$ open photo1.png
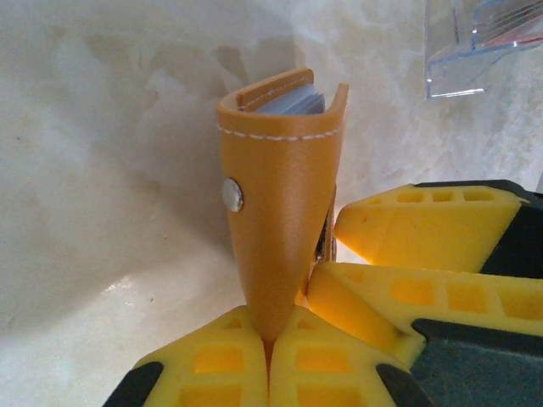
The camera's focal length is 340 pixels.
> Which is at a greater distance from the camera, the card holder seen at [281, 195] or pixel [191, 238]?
pixel [191, 238]
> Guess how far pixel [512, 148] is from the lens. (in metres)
Its depth is about 0.359 meters.
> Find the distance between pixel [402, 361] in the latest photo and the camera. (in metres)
It's roughly 0.071 meters from the lens.
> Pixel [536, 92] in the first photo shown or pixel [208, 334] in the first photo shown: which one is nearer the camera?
Pixel [208, 334] in the first photo shown.
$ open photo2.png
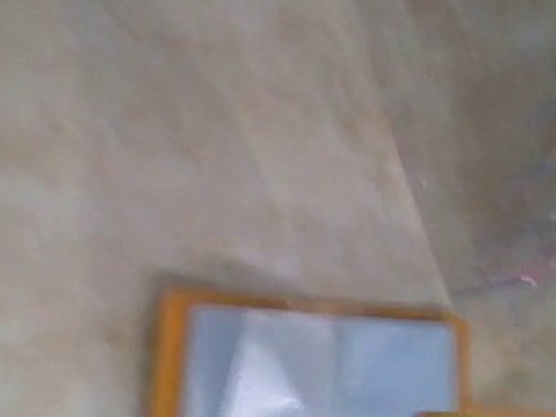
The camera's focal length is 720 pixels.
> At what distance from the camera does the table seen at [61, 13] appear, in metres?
0.254 meters from the camera.
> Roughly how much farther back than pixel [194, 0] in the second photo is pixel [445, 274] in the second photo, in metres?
Around 0.065 meters deeper.
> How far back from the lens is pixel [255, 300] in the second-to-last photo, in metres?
Close to 0.074 meters.
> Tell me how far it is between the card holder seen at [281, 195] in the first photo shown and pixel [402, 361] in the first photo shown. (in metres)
Somewhere around 0.046 meters.
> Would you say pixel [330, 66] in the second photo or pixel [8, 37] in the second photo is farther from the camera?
Pixel [330, 66] in the second photo is deeper.
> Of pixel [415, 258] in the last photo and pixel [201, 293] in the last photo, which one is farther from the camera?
Pixel [415, 258] in the last photo is deeper.
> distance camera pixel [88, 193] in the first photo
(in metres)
Looks like 0.087 meters.
